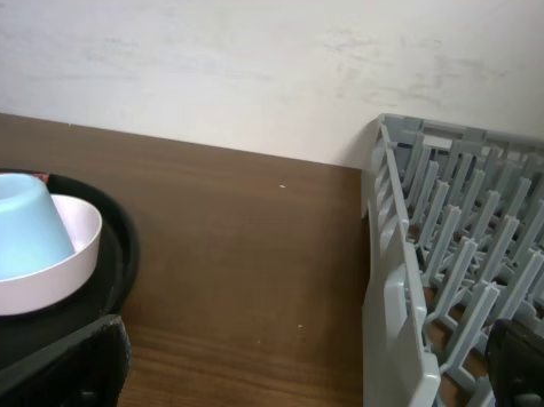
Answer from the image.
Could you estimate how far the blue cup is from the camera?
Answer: Maybe 0.26 metres.
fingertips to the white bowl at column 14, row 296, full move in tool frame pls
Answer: Move 0.21 metres to the left, 0.10 metres down and 0.14 metres forward.
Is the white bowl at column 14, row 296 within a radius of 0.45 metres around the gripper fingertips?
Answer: Yes.
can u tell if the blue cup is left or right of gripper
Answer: From what I can see, left.
